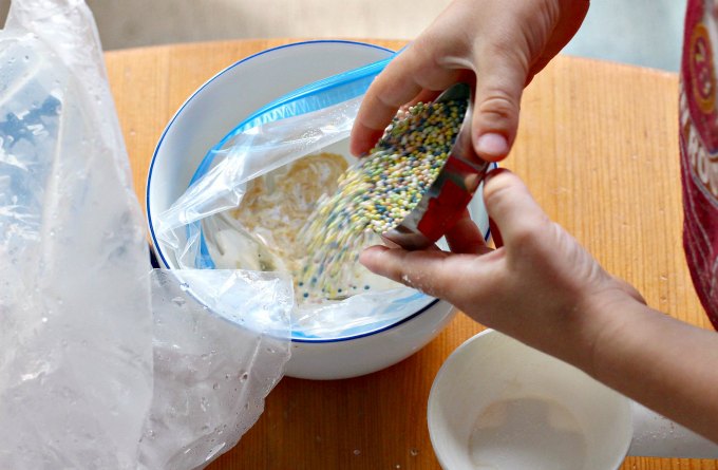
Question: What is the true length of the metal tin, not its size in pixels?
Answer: Somewhere around 80 mm.

